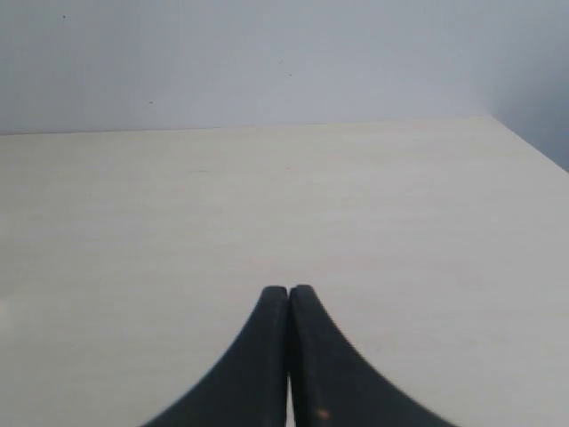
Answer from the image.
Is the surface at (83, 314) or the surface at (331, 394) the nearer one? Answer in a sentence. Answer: Of the surface at (83, 314) and the surface at (331, 394), nearest the camera position is the surface at (331, 394).
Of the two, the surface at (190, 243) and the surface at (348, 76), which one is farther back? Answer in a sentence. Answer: Of the surface at (190, 243) and the surface at (348, 76), the more remote from the camera is the surface at (348, 76).
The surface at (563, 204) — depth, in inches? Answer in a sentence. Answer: The distance between the lens and the surface at (563, 204) is 20 inches.
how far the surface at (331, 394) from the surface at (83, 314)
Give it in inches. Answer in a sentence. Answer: The segment joining the surface at (331, 394) and the surface at (83, 314) has a length of 14 inches.
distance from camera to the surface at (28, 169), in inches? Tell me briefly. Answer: The camera depth at the surface at (28, 169) is 23 inches.
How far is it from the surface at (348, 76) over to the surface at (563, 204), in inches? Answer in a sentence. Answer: The distance from the surface at (348, 76) to the surface at (563, 204) is 13 inches.
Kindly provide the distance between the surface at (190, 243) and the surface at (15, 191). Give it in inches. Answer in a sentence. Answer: The surface at (190, 243) and the surface at (15, 191) sit about 10 inches from each other.
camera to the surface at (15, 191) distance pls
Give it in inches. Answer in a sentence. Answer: Measured from the camera, the surface at (15, 191) is 21 inches away.
